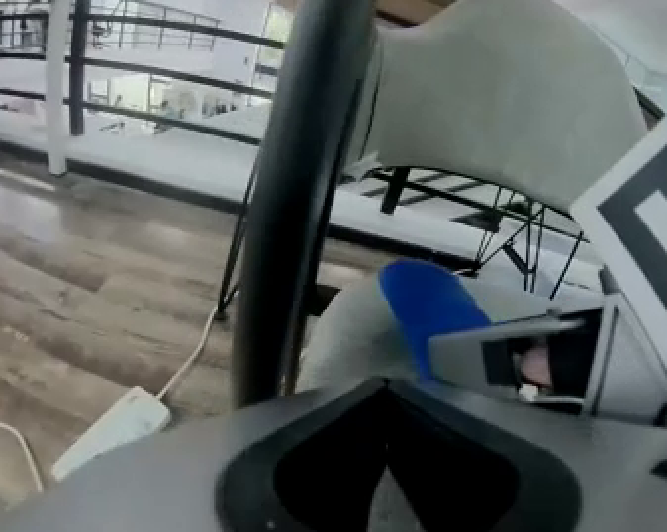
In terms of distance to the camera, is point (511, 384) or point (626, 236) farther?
point (511, 384)

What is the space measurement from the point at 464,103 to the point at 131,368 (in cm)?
73.7

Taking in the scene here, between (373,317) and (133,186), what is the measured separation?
1.179 metres

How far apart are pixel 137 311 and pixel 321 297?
1.965 feet

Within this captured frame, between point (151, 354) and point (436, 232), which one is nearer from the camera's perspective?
point (151, 354)

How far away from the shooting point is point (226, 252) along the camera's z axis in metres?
0.919

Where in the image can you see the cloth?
(426,301)

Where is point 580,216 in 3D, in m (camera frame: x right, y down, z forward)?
(0.073, -0.014, 0.070)

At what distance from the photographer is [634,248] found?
0.056 meters

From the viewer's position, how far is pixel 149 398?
50.4cm

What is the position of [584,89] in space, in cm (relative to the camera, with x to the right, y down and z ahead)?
(32.1, -22.6, 26.4)

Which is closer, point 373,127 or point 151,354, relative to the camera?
point 373,127

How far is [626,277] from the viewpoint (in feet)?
0.188

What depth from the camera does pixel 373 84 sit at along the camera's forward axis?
0.561 feet

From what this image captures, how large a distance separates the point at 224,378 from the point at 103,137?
122.9cm

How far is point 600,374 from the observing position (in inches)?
2.46

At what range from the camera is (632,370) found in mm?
55

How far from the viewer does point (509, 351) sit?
0.107m
